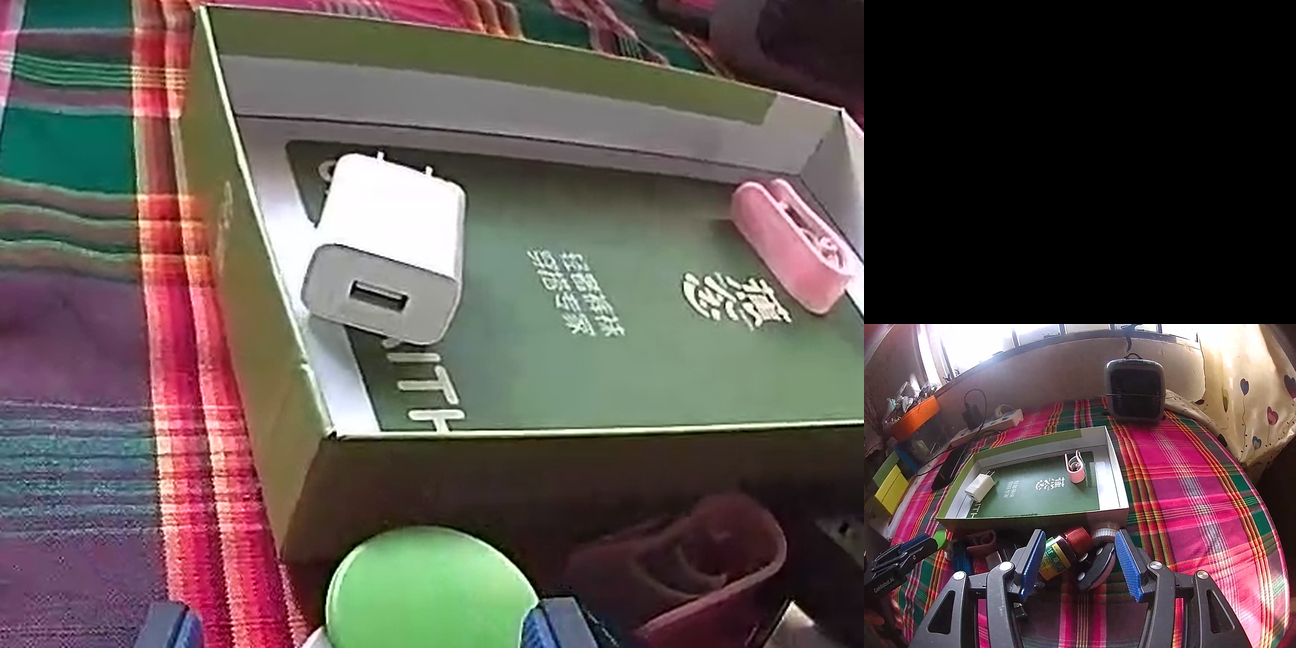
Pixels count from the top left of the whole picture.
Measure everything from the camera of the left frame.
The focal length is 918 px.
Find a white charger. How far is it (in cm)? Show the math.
Position in the image: (386, 267)
Edges: (315, 228), (462, 270)
Size in the image = sqrt((462 - 315)^2 + (270 - 228)^2) = 153 px
Physical size ≈ 3.3 cm
Depth = focal length * physical size / size in the image = 918 * 3.3 / 153 = 19.8 cm
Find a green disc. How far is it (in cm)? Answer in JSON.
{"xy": [429, 628], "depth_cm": 12.8}
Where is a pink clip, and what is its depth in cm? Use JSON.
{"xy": [793, 245], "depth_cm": 26.5}
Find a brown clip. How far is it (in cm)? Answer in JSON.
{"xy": [686, 568], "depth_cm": 17.0}
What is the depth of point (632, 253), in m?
0.258
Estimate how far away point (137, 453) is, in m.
0.171
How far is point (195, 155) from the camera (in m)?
0.219
